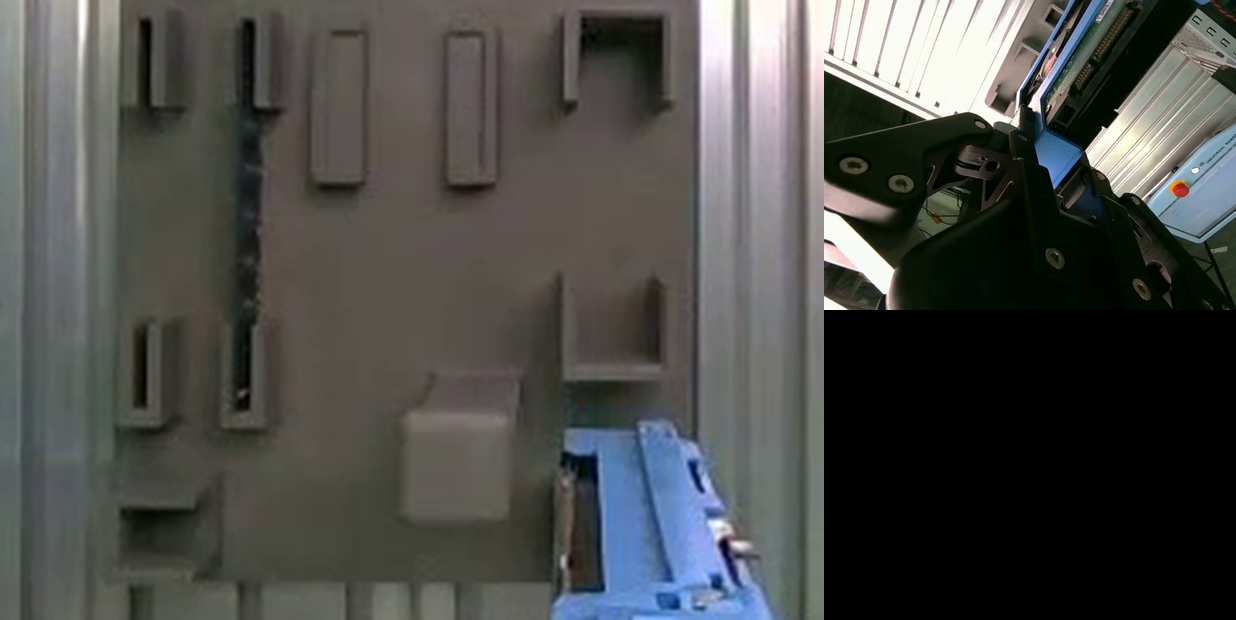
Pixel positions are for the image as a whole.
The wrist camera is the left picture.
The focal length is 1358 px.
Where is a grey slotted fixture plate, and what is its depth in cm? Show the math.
Pixel: (412, 286)
Edge pixels: (113, 276), (695, 287)
Span in the image = sqrt((695 - 113)^2 + (287 - 276)^2) = 582 px
Actual span: about 20.8 cm
Depth = focal length * actual span / span in the image = 1358 * 20.8 / 582 = 48.5 cm
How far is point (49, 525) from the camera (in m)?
0.488
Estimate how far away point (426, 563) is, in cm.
48.6
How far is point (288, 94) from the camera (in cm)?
48.1
